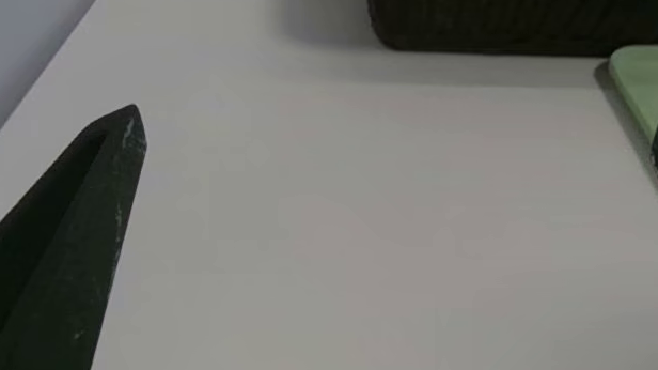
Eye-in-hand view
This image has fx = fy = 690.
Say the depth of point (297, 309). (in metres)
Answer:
0.334 m
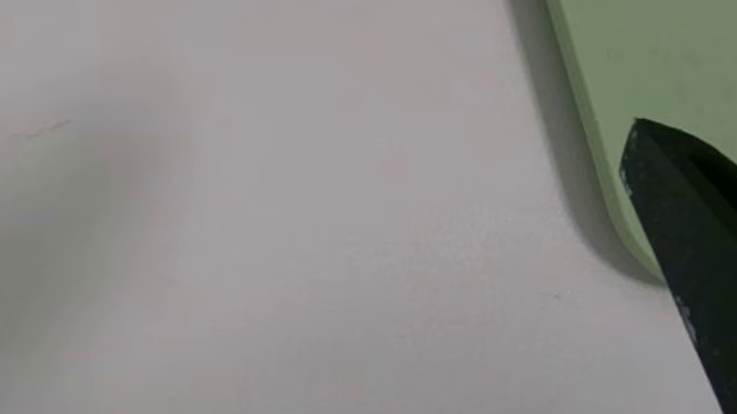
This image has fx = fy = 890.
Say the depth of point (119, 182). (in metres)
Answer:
0.237 m
